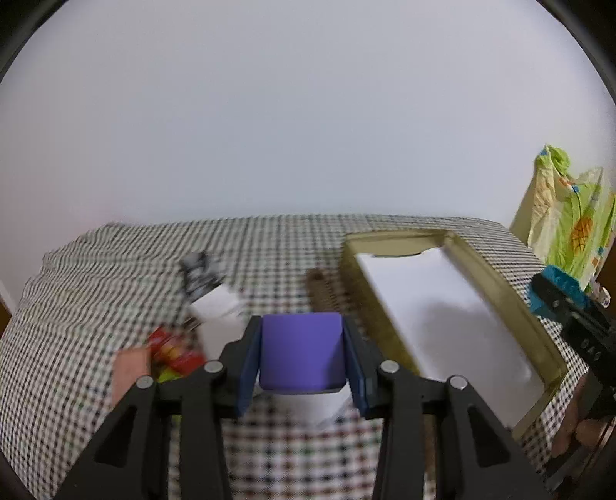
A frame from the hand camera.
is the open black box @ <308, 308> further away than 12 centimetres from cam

I can't find the open black box in this picture.

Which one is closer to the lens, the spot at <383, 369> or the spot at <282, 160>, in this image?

The spot at <383, 369>.

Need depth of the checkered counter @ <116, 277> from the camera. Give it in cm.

~25.6 centimetres.

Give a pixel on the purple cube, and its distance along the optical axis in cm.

<301, 352>, 9.9 centimetres

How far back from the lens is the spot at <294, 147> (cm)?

~36.4 centimetres.

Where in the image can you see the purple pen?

I don't see a purple pen.

